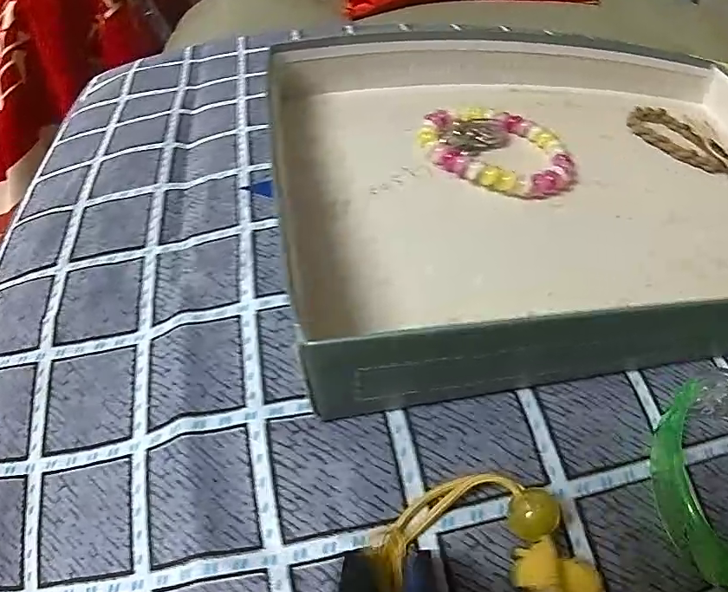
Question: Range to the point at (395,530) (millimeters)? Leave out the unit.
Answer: 124

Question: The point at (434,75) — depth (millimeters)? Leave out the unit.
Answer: 286

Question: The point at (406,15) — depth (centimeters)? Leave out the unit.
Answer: 70.9

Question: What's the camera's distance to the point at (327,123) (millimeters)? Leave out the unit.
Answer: 257

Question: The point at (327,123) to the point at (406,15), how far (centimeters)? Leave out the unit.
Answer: 56.6

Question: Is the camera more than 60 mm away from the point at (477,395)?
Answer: Yes

